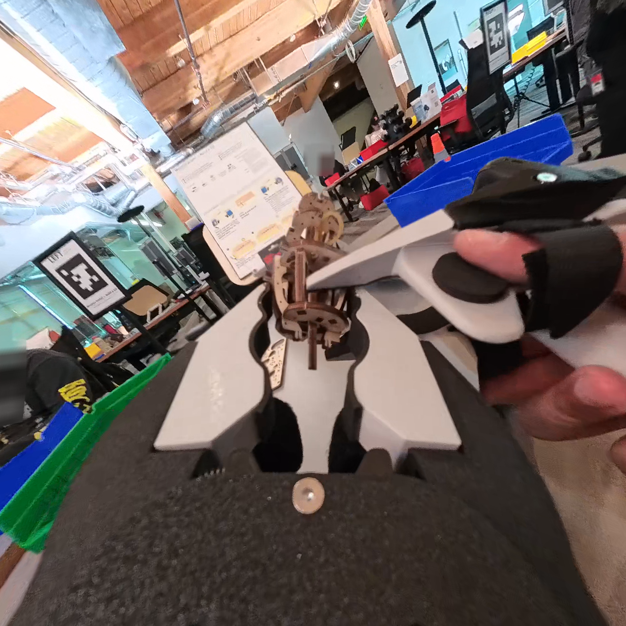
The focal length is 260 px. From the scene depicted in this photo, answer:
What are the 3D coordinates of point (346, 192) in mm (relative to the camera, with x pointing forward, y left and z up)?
(4816, -613, 2203)

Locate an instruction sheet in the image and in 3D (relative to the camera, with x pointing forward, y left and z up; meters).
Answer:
(237,189), at (0.794, 0.229, 0.372)

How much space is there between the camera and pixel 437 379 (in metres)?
0.079

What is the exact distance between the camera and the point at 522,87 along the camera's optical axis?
11.894ft

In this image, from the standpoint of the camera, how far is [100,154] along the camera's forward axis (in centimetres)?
426.9

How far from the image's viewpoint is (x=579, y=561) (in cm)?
17.9

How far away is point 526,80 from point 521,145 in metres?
4.830

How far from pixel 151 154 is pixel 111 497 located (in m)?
6.064

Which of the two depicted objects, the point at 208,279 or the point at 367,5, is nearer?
the point at 208,279

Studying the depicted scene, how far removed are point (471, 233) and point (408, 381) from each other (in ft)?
0.219

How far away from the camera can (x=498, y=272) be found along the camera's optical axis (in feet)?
0.327

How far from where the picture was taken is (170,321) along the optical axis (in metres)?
2.646

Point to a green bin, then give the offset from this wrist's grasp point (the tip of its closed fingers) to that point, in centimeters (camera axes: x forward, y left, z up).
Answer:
(84, 440), offset (38.5, 46.7, -27.6)

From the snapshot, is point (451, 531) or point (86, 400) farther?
point (86, 400)

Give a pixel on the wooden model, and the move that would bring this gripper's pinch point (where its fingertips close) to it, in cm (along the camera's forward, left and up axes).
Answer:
(313, 305), offset (-3.9, 0.0, -1.1)

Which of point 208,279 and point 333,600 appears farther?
point 208,279

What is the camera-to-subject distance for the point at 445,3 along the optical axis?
16.067 ft

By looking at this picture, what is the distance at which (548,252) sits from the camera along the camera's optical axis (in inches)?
3.52

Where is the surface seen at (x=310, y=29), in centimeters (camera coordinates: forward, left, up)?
(490.7, 5.2, 530.3)

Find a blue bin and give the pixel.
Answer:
[471, 174]

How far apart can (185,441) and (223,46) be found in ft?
20.615
